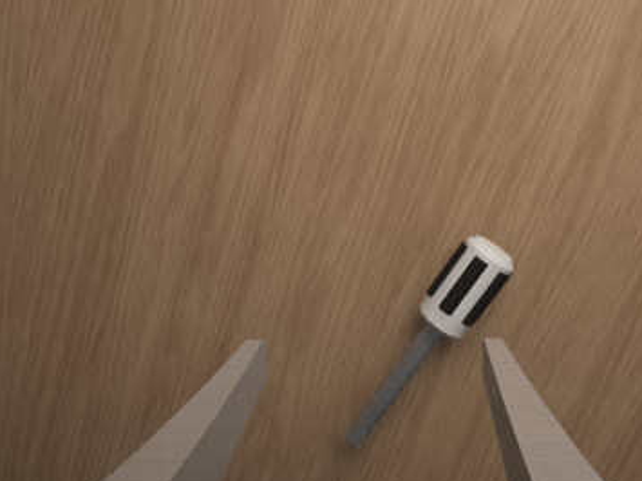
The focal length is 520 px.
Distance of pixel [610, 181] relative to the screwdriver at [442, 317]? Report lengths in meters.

0.088m

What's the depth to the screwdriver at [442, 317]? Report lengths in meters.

0.203m

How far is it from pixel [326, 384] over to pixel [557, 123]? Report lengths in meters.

0.153m

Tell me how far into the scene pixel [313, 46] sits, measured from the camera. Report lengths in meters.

0.206m

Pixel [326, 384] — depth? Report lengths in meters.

0.246m

